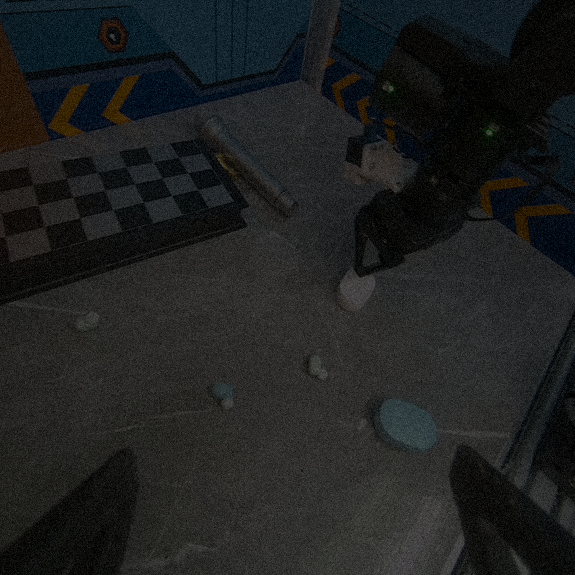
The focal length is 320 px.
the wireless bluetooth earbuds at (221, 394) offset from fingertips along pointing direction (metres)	0.178
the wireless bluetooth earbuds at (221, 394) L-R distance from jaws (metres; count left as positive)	0.069
